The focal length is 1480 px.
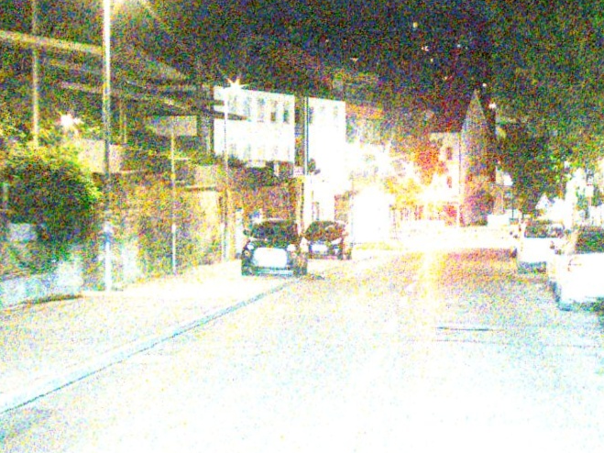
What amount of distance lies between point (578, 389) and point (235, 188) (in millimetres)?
48902

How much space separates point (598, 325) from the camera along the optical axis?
22944 mm

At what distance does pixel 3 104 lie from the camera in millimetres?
76916

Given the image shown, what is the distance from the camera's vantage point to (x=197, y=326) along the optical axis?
74.0ft

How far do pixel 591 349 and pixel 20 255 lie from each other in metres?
11.0

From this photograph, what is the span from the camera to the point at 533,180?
7564 centimetres

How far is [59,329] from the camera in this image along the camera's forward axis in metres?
21.2

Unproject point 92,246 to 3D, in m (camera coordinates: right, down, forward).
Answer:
(-3.99, 0.37, 29.06)

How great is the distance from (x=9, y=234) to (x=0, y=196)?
4.06 m

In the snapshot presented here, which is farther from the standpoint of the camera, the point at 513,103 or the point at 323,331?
the point at 513,103

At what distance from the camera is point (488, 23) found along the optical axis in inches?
1712

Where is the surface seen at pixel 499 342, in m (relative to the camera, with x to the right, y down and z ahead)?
(2.61, 1.46, 19.46)

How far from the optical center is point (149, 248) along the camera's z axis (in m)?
37.2

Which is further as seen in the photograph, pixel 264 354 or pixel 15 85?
pixel 15 85

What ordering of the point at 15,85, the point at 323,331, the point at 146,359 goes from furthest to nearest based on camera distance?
the point at 15,85
the point at 323,331
the point at 146,359

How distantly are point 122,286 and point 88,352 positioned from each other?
525 inches

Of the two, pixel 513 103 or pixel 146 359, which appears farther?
pixel 513 103

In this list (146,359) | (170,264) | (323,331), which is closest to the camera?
(146,359)

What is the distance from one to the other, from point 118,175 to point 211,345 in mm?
16154

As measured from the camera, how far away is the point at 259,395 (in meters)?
13.8

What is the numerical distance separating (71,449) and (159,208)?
30114 millimetres

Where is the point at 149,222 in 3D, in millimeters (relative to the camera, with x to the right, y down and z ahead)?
(-3756, -92, 37631)

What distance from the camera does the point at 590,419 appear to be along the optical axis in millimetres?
11679
